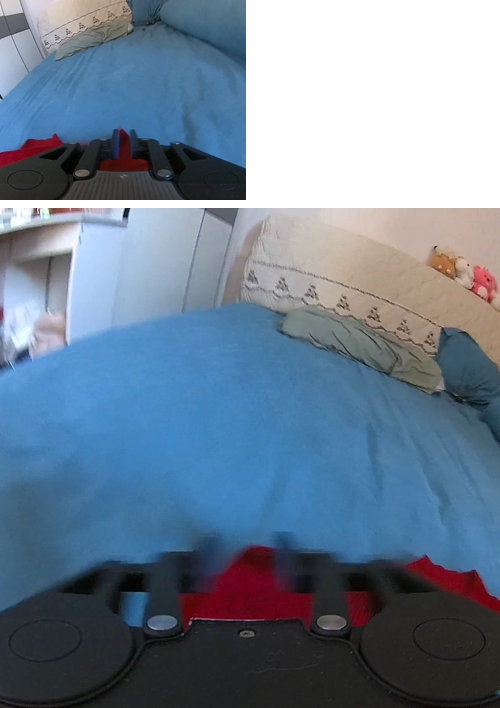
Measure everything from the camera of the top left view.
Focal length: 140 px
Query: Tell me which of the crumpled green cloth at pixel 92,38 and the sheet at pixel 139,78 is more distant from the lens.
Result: crumpled green cloth
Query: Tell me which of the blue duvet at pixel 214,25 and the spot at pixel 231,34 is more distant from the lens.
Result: blue duvet at pixel 214,25
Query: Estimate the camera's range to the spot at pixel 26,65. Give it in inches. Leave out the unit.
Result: 45.9
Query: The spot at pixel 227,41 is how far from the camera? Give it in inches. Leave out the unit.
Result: 10.3
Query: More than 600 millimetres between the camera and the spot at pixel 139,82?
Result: No
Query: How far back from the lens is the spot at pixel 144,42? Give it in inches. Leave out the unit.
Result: 24.2
